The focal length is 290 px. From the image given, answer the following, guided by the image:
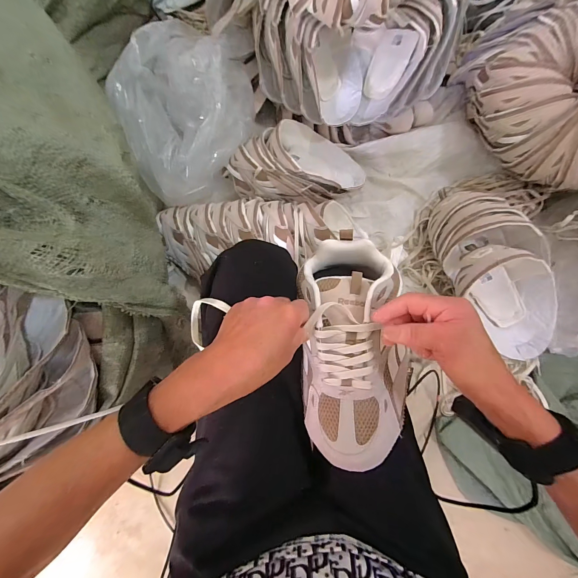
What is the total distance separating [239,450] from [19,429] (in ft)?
0.988

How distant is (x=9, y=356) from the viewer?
35.9 cm

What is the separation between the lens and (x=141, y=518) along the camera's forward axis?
2.196ft

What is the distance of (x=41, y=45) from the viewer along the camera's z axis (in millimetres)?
366

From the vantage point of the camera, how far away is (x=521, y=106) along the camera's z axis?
54.3 centimetres

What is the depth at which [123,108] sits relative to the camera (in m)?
0.535

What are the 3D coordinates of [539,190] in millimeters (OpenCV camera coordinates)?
(554, -219, 635)

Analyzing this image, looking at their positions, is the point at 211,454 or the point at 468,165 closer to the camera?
the point at 211,454

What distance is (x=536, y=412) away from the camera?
210 millimetres

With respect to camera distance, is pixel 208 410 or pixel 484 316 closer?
pixel 208 410

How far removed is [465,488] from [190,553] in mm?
607

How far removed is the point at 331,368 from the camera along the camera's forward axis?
30.4 cm

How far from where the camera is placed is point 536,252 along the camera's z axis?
0.553 metres

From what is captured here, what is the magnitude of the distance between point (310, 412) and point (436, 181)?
67.2 cm

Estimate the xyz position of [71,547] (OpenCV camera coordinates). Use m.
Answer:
(-0.579, 0.688, 0.762)

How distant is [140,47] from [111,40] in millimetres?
265

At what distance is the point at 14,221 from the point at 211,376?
0.345 meters

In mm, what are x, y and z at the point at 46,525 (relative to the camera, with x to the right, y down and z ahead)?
(-145, 142, 172)

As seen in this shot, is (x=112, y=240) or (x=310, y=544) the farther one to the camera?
(x=112, y=240)

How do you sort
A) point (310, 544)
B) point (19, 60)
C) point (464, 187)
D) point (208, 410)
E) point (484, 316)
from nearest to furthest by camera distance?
point (208, 410) → point (310, 544) → point (19, 60) → point (484, 316) → point (464, 187)

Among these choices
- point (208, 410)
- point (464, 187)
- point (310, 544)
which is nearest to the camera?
point (208, 410)

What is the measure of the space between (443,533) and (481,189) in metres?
0.701

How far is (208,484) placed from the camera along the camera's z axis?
30.8 centimetres
